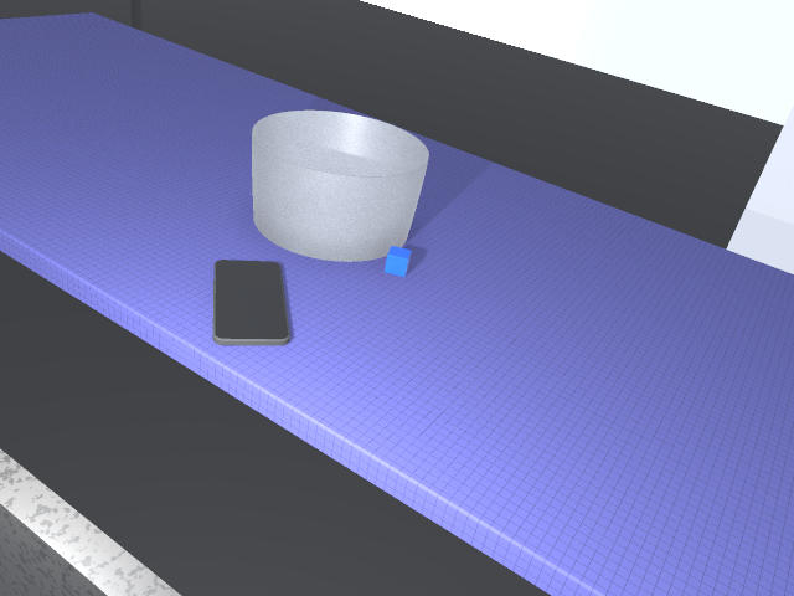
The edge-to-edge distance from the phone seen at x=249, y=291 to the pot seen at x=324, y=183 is 4 cm.
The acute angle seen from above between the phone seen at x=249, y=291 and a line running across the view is 78°.
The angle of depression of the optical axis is 32°.
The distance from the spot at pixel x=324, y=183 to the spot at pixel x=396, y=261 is 12 cm.
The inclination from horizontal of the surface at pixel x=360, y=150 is 86°.
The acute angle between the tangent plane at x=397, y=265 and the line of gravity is 1°.
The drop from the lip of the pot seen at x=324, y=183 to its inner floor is 11 cm.
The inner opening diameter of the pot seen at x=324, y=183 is 21 cm.
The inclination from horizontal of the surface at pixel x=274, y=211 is 85°.
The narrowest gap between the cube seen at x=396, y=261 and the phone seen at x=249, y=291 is 12 cm.
